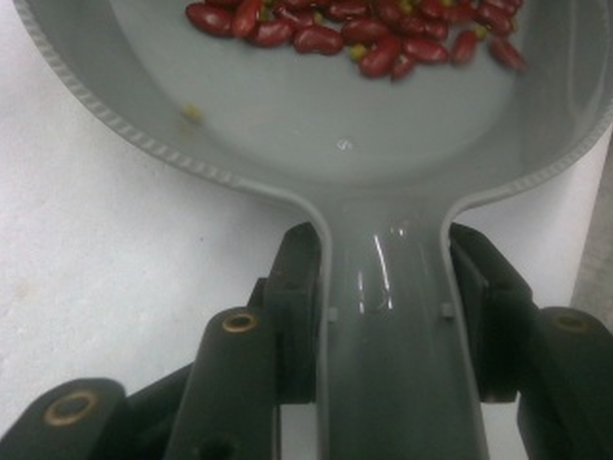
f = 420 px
Tell me the distance from the camera to pixel (232, 50). Round it. Say it as you would aloud.
Fourteen centimetres
How far away does pixel (184, 276) sit from the point where this was shot? Round it. Say it as you would aloud.
Eleven centimetres
What's the camera's distance to pixel (156, 217)? Round it. Say it as you would aloud.
Twelve centimetres
What depth would a depth sensor at the camera report for pixel (6, 269)? Round it. Say it as you would aloud.
Eleven centimetres
what is distance of pixel (535, 271) to the camera
Round it. Say it as you would aloud.
Twelve centimetres
What's the camera's distance to pixel (62, 186)? Round it. Say it as you would aloud.
Twelve centimetres
